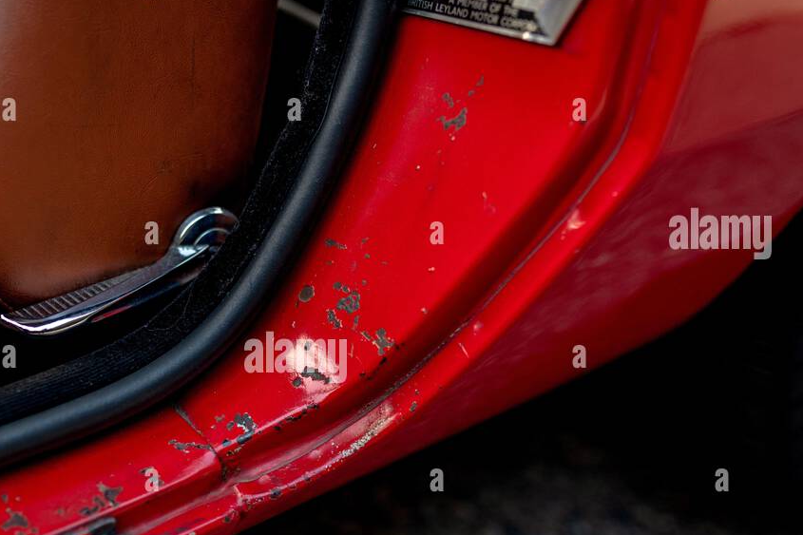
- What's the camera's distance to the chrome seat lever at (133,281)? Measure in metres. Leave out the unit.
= 0.814
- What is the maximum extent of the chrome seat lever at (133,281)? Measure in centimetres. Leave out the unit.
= 13.0
